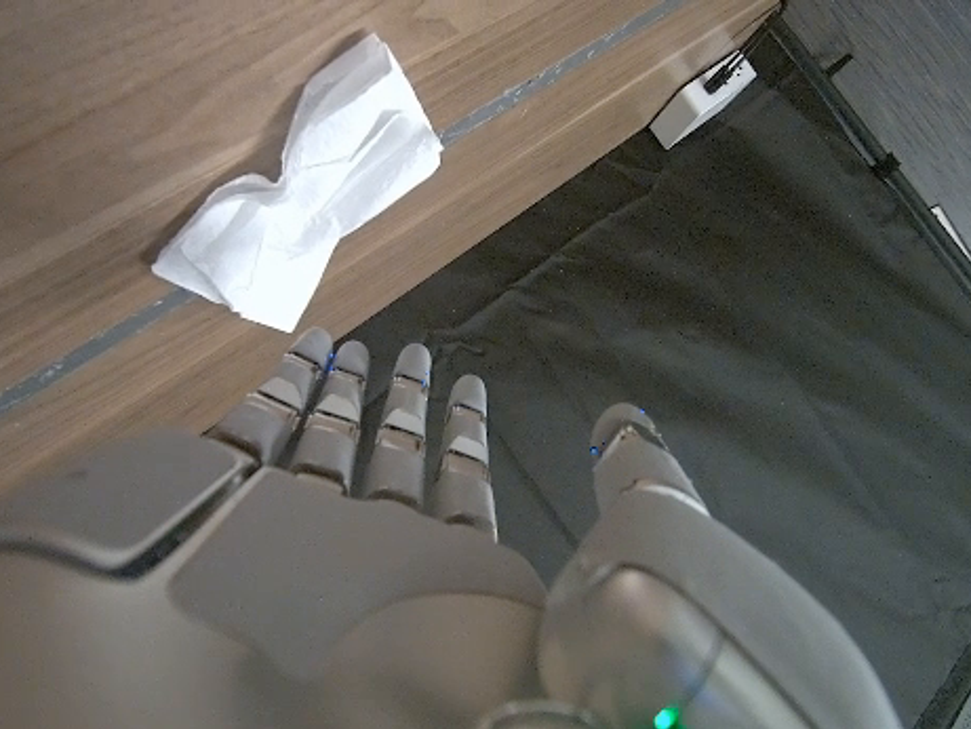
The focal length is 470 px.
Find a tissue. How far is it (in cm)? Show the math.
Pixel: (304, 188)
Edges: (215, 301), (410, 83)
Span in pixels = √((410 − 215)² + (301 − 83)²) = 292 px
Actual span ≈ 14.2 cm
Distance = focal length × actual span / span in pixels = 470 × 14.2 / 292 = 22.9 cm
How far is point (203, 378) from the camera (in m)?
0.37
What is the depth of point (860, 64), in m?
1.36
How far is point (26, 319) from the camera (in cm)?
19.9
